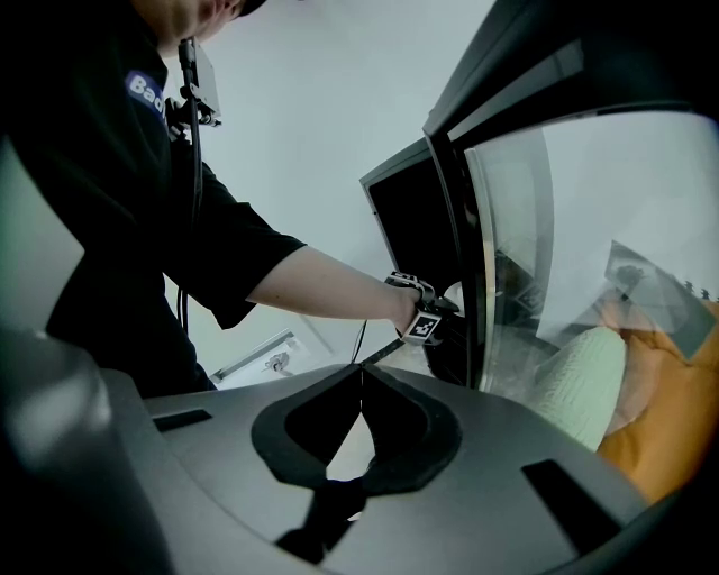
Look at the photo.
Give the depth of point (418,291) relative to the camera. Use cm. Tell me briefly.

In this image, the depth of point (418,291) is roughly 32.5 centimetres.

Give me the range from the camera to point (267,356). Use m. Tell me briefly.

The range from the camera to point (267,356) is 1.212 metres.

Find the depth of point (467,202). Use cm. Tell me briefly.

Point (467,202) has a depth from the camera of 15.4 centimetres.

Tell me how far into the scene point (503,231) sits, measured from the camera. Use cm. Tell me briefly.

Point (503,231) sits 13.9 centimetres from the camera.

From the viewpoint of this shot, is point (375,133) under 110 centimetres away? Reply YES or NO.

YES.

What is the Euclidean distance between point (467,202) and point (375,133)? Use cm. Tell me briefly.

Point (375,133) lies at a distance from point (467,202) of about 84.3 centimetres.

